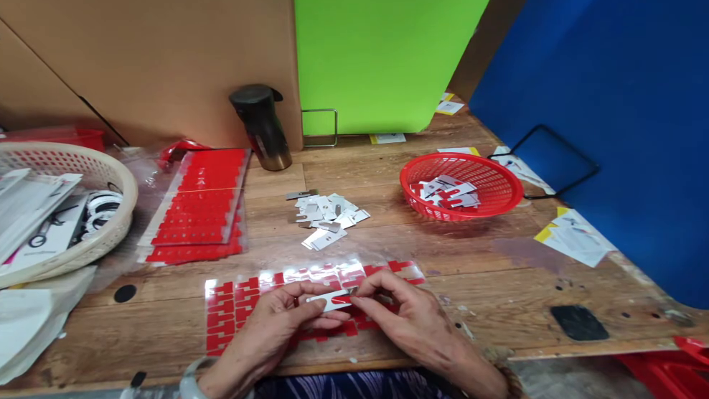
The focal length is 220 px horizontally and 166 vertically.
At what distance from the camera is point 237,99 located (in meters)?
0.337

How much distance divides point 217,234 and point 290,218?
0.132m

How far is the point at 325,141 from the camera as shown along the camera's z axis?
0.558 metres

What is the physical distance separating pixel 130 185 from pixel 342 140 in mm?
455

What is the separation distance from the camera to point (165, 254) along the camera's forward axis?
31.5 centimetres

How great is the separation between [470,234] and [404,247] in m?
0.114

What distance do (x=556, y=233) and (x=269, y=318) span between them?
46.6 cm

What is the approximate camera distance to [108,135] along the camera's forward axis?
41.9 centimetres

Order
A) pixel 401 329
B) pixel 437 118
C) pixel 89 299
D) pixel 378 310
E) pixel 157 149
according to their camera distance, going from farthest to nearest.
pixel 437 118, pixel 157 149, pixel 89 299, pixel 378 310, pixel 401 329

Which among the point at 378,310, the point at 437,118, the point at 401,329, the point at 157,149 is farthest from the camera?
the point at 437,118

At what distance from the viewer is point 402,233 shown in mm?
393

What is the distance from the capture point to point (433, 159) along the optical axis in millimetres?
451

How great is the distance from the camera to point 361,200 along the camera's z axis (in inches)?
17.20

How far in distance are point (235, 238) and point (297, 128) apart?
0.327 m

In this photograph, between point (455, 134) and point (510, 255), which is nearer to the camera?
point (510, 255)

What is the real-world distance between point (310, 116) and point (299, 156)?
130mm

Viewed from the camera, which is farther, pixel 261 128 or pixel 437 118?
pixel 437 118

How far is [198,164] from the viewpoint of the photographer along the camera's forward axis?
47.4 cm

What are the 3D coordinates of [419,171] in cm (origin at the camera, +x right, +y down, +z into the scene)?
(11.5, -6.5, 45.6)

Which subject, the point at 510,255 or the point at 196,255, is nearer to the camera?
the point at 196,255

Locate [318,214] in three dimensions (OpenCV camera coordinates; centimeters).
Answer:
(-6.4, 3.5, 39.4)

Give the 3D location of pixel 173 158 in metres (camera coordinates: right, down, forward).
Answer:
(-0.457, -0.143, 0.510)

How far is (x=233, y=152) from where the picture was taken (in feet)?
1.631
